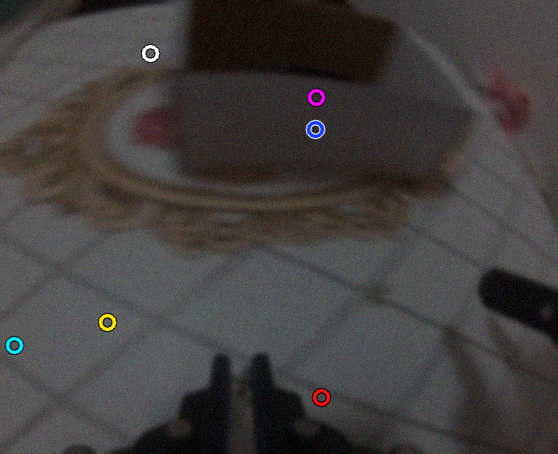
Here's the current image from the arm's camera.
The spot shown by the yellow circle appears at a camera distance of 133 mm.
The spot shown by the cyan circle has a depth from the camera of 114 mm.
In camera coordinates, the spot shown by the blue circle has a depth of 171 mm.
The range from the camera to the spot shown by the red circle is 135 mm.
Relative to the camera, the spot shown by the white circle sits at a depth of 253 mm.
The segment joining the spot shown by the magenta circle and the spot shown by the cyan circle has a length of 194 mm.
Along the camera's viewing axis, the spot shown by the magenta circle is 152 mm out.
